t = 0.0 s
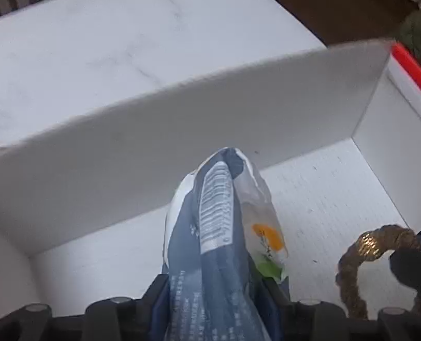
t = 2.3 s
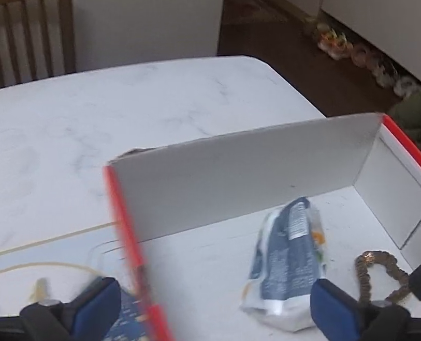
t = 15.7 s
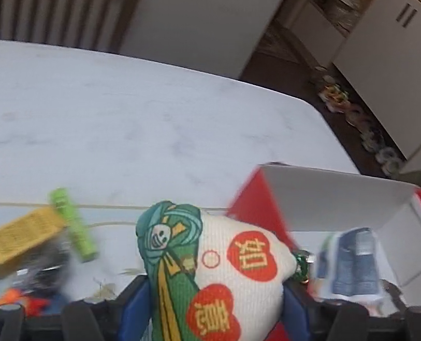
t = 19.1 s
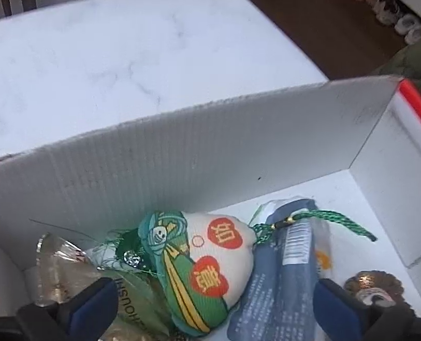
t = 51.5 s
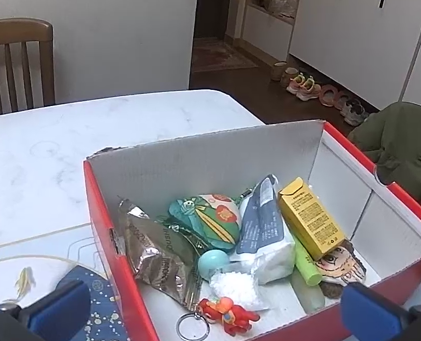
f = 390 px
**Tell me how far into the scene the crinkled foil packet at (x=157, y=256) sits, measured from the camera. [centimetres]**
33.1 cm

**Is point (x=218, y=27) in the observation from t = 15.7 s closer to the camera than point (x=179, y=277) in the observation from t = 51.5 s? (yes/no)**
no

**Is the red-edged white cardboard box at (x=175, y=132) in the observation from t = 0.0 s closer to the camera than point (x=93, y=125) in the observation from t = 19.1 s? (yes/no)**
yes

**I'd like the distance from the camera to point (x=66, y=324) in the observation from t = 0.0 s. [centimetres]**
9.0 cm

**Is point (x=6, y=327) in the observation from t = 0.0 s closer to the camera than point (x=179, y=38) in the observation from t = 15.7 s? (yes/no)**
yes

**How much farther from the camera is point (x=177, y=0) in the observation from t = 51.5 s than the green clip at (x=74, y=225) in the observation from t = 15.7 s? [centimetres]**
95.9 cm

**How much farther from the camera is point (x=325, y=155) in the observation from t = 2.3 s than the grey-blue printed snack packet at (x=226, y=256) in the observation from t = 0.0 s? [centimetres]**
25.3 cm

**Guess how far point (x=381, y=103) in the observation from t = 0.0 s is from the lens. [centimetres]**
26.1 cm

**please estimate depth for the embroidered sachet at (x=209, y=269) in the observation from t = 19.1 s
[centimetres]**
20.9 cm

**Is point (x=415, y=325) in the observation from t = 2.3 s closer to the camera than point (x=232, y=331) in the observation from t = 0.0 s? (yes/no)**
yes

